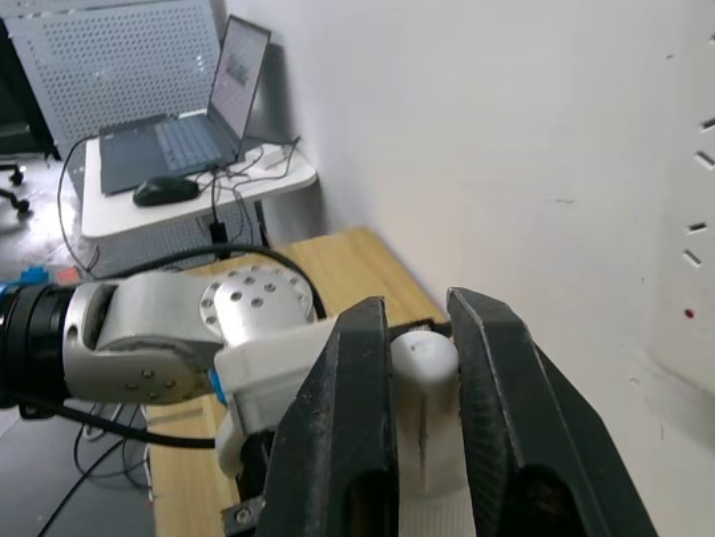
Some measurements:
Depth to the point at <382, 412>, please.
~7 cm
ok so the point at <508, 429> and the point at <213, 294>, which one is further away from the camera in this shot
the point at <213, 294>
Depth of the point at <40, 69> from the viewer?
~111 cm
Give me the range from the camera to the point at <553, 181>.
~37 cm
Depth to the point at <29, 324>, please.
~26 cm
